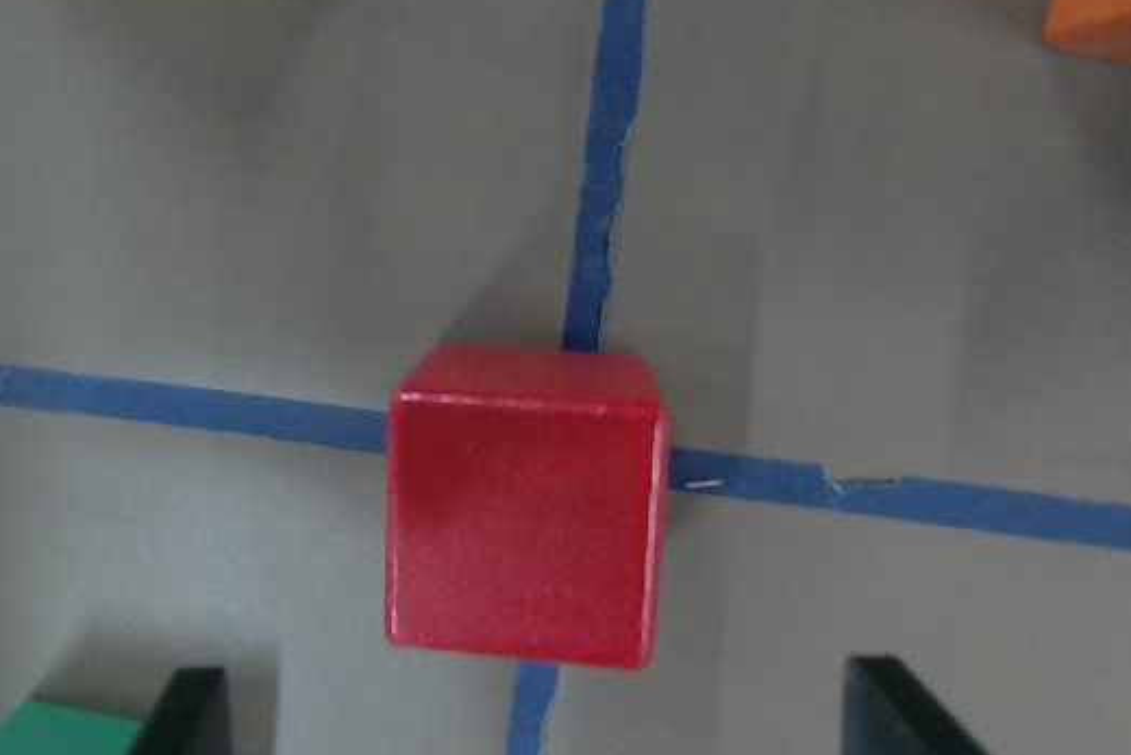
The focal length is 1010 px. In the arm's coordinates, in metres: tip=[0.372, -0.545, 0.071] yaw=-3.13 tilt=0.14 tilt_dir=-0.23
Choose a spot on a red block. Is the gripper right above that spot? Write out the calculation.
Red block: at (525, 455)
Spot straight below the gripper: (538, 621)
Error right in the picture ≈ -0.002 m
Error up in the picture ≈ 0.031 m
Picture right, in the arm's axes = (cos(yaw), sin(yaw)) = (cos(-3.13), sin(-3.13)) = (-1.000, -0.012)
Picture up, in the arm's axes = (-sin(yaw), cos(yaw)) = (0.012, -1.000)
Move = error right × picture right + error up × picture up = -0.002 × (-1.000, -0.012) + 0.031 × (0.012, -1.000) = (0.002, -0.031) m
Target = tip + move = (0.372, -0.545) + (0.002, -0.031) = (0.374, -0.576) m
Distance to move = √(0.002² + (-0.031)²) = 0.031 m
Lined up (within 0.02 m)? 0.031 ≥ 0.02, so no
